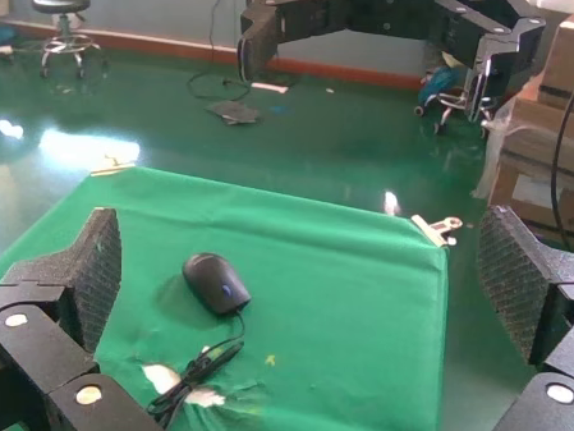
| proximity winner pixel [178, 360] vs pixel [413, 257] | Pixel [178, 360]. |
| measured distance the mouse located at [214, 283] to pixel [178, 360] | 10.3 centimeters. |
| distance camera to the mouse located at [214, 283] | 67.6 centimeters. |
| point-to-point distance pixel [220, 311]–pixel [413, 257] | 28.2 centimeters. |
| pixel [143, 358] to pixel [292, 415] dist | 17.3 centimeters. |
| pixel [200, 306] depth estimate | 67.8 centimeters. |
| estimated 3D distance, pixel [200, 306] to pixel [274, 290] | 9.6 centimeters. |
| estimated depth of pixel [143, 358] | 61.1 centimeters. |
